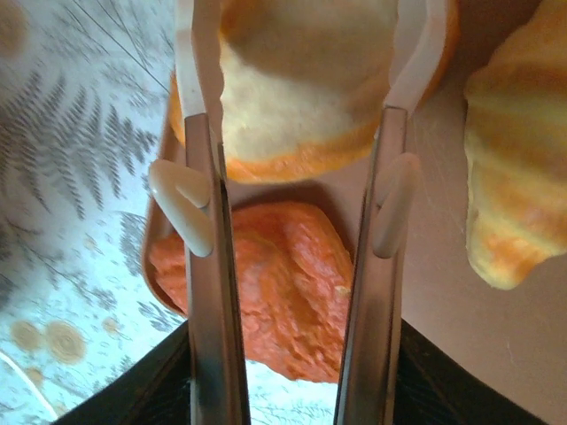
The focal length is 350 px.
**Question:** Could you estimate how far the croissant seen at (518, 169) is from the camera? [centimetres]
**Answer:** 14.1 centimeters

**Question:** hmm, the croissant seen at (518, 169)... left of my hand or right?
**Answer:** right

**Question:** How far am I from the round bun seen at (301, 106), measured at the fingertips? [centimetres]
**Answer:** 8.7 centimeters

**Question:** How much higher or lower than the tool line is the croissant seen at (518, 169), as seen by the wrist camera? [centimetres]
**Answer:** up: 2.5 centimeters

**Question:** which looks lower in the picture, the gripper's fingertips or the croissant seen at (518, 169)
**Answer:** the gripper's fingertips

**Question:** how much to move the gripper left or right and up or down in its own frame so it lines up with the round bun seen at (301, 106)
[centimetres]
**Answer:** right: 0.4 centimeters / up: 4.9 centimeters

